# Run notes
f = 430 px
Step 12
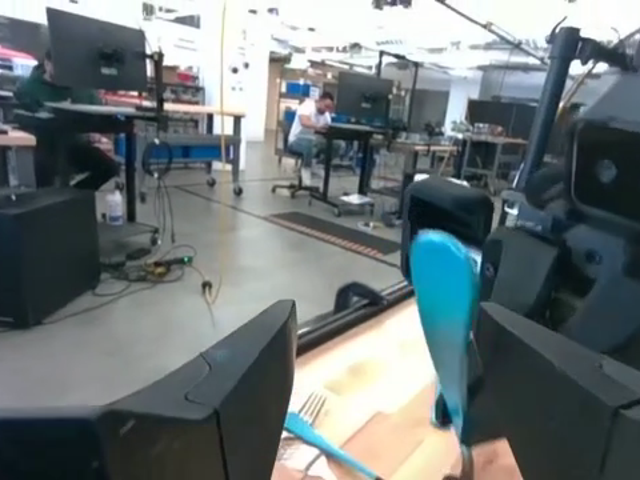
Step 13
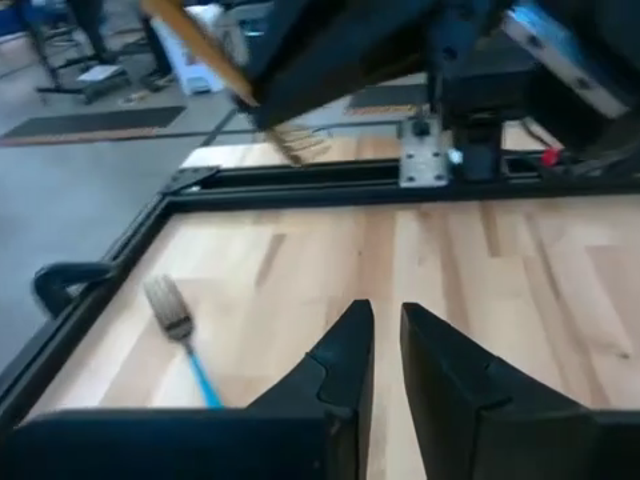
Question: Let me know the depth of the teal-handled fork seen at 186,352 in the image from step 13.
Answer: 0.36 metres.

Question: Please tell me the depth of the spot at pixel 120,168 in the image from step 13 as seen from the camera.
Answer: 2.76 metres.

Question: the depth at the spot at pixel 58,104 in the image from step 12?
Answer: 2.69 metres.

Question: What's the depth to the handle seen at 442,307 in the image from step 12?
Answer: 0.10 metres.

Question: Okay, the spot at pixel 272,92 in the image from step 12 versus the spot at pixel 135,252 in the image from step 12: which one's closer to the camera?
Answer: The spot at pixel 135,252 in the image from step 12.

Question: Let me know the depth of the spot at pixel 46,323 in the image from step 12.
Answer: 2.17 metres.

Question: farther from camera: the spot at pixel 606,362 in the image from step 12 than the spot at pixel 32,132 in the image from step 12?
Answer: Nope.

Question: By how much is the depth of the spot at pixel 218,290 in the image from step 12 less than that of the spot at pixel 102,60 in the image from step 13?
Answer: 1.43 metres.

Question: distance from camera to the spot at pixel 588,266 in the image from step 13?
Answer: 0.36 metres.

